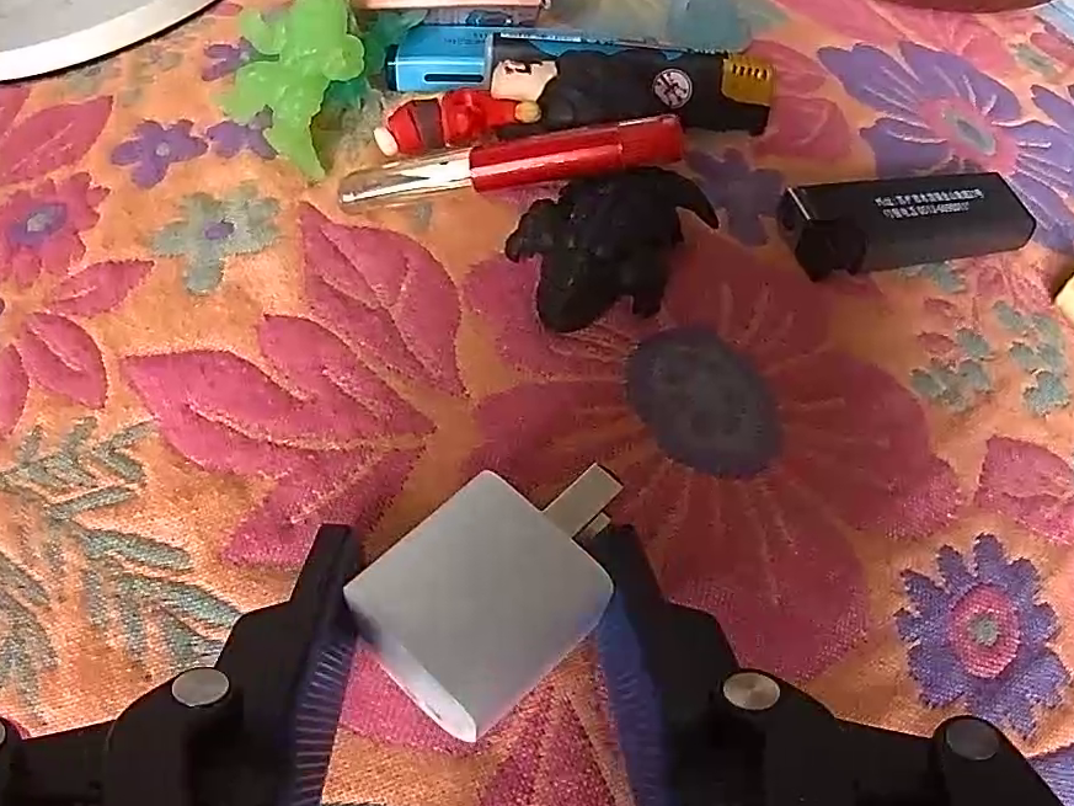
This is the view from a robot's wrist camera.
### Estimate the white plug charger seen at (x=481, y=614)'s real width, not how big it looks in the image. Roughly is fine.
28 millimeters

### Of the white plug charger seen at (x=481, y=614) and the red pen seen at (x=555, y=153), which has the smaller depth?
the white plug charger

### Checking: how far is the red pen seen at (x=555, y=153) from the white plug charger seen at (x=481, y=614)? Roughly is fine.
97 millimeters

